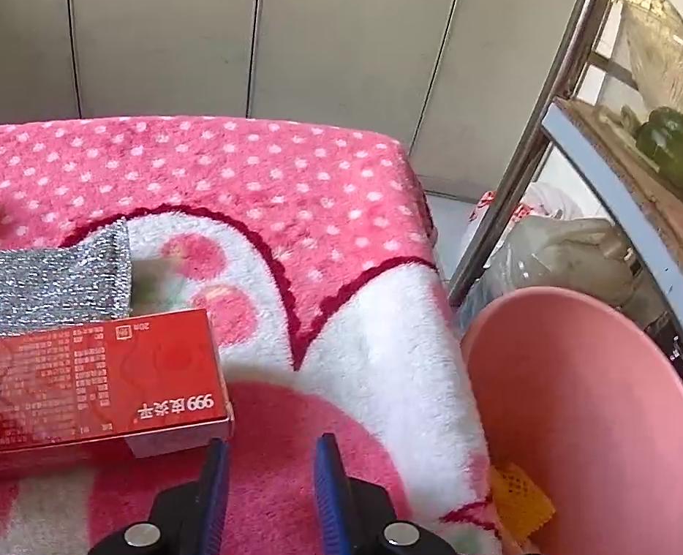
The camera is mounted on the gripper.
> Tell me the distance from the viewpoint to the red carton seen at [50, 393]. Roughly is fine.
roughly 115 mm
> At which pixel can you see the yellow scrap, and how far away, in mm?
[522, 499], 348 mm
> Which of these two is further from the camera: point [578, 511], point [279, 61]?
point [279, 61]
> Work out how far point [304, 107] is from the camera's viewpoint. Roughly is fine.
roughly 974 mm
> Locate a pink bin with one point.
[584, 452]
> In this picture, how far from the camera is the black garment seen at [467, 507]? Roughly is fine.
not in view
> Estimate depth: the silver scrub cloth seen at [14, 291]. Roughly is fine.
roughly 161 mm
